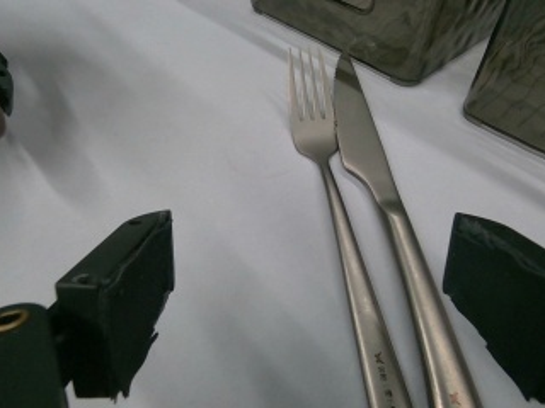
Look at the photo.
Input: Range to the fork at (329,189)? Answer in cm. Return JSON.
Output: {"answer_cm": 16.5}
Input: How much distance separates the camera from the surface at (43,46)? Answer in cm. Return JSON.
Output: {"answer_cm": 26.6}
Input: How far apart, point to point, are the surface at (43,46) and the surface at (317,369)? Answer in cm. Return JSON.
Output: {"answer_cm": 28.7}
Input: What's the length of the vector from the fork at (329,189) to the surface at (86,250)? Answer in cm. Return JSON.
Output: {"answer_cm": 10.7}
